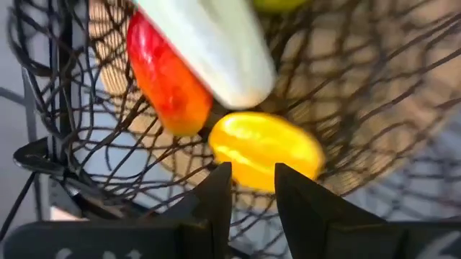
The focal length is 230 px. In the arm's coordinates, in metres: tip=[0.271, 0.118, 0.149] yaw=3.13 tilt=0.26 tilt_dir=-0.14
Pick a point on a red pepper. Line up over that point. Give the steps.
Red pepper: pixel (180, 98)
Spot straight below the gripper: (271, 126)
Offset right in the picture ≈ -0.073 m
Offset up in the picture ≈ 0.020 m
Picture right, in the arm's axes = (cos(yaw), sin(yaw)) = (cos(3.13), sin(3.13)) = (-1.000, 0.012)
Picture up, in the arm's axes = (-sin(yaw), cos(yaw)) = (-0.012, -1.000)
Move = offset right * picture right + offset up * picture up = -0.073 * (-1.000, 0.012) + 0.020 * (-0.012, -1.000) = (0.073, -0.021) m
Target = tip + move = (0.271, 0.118) + (0.073, -0.021) = (0.344, 0.097) m
Length of the move = sqrt(0.073^2 + (-0.021)^2) = 0.076 m
Already lined up (within 0.02 m)? 0.076 >= 0.02, so no
